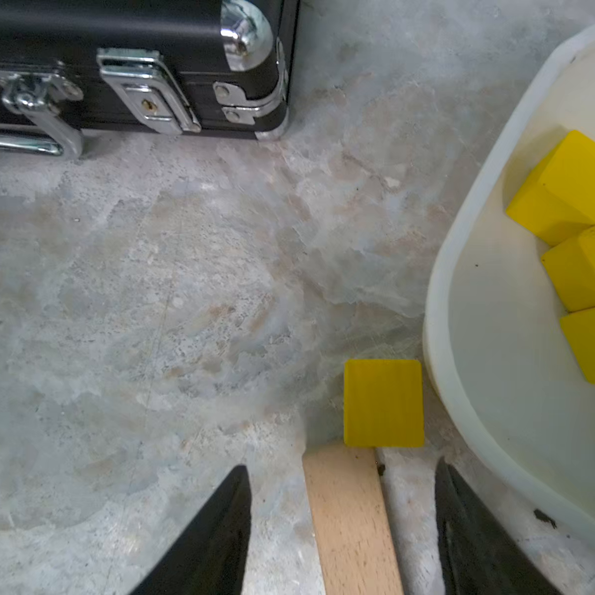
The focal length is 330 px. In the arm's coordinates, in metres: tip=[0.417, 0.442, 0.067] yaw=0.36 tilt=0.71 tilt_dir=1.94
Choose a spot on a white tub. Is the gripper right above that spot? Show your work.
White tub: pixel (443, 309)
Going straight down, the gripper lands at: (337, 454)
Error right in the image ≈ 0.030 m
Error up in the image ≈ 0.045 m
Image right, in the arm's axes = (cos(yaw), sin(yaw)) = (cos(0.36), sin(0.36)) = (0.936, 0.352)
Image up, in the arm's axes = (-sin(yaw), cos(yaw)) = (-0.352, 0.936)
Move = error right × image right + error up × image up = 0.030 × (0.936, 0.352) + 0.045 × (-0.352, 0.936) = (0.012, 0.053) m
Goal = tip + move = (0.417, 0.442) + (0.012, 0.053) = (0.429, 0.495) m
Length of the move = √(0.012² + 0.053²) = 0.054 m
Lined up (within 0.02 m)? 0.054 ≥ 0.02, so no
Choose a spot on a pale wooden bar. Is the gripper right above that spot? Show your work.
Pale wooden bar: pixel (353, 525)
Going straight down, the gripper lands at: (337, 454)
Error right in the image ≈ 0.007 m
Error up in the image ≈ -0.024 m
Image right, in the arm's axes = (cos(yaw), sin(yaw)) = (cos(0.36), sin(0.36)) = (0.936, 0.352)
Image up, in the arm's axes = (-sin(yaw), cos(yaw)) = (-0.352, 0.936)
Move = error right × image right + error up × image up = 0.007 × (0.936, 0.352) + (-0.024) × (-0.352, 0.936) = (0.015, -0.020) m
Goal = tip + move = (0.417, 0.442) + (0.015, -0.020) = (0.432, 0.422) m
Length of the move = √(0.015² + (-0.020)²) = 0.025 m
Lined up (within 0.02 m)? 0.025 ≥ 0.02, so no
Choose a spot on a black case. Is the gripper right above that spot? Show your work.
Black case: pixel (56, 30)
Going straight down, the gripper lands at: (337, 454)
Error right in the image ≈ -0.104 m
Error up in the image ≈ 0.143 m
Image right, in the arm's axes = (cos(yaw), sin(yaw)) = (cos(0.36), sin(0.36)) = (0.936, 0.352)
Image up, in the arm's axes = (-sin(yaw), cos(yaw)) = (-0.352, 0.936)
Move = error right × image right + error up × image up = -0.104 × (0.936, 0.352) + 0.143 × (-0.352, 0.936) = (-0.148, 0.097) m
Goal = tip + move = (0.417, 0.442) + (-0.148, 0.097) = (0.269, 0.539) m
Length of the move = √((-0.148)² + 0.097²) = 0.177 m
Lined up (within 0.02 m)? 0.177 ≥ 0.02, so no
